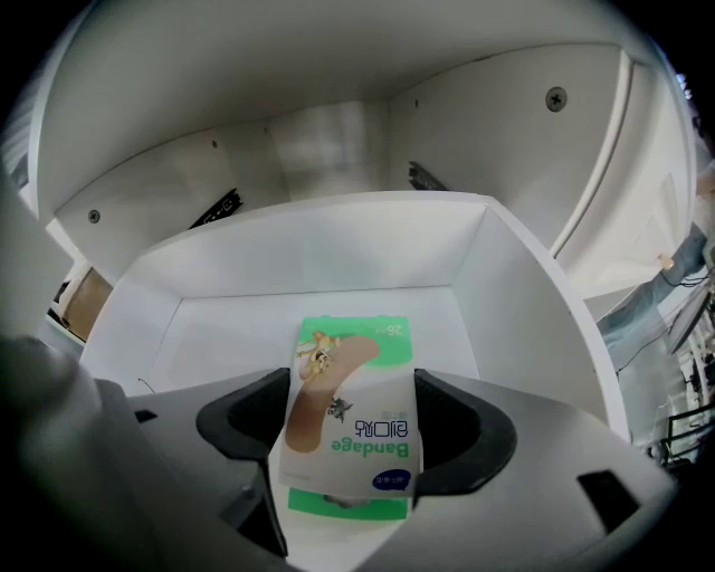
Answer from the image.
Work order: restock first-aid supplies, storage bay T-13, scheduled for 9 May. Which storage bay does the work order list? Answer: Bay T-13
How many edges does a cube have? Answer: A cube has twelve edges.
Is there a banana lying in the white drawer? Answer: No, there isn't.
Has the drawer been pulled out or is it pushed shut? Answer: The drawer is pulled out and open.
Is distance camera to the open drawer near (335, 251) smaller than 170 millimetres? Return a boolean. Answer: true
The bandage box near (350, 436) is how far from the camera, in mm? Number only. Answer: 83
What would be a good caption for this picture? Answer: A gripper holds a small box of bandages over a white drawer.
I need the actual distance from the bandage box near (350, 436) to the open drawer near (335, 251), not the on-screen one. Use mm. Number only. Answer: 117
